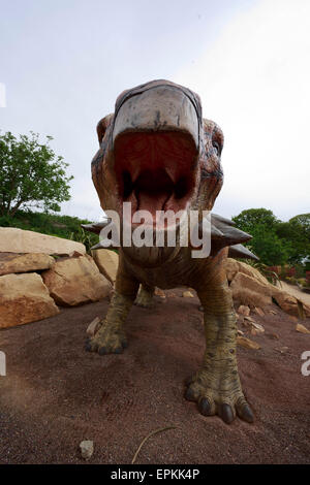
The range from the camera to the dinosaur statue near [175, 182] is 1069 mm.
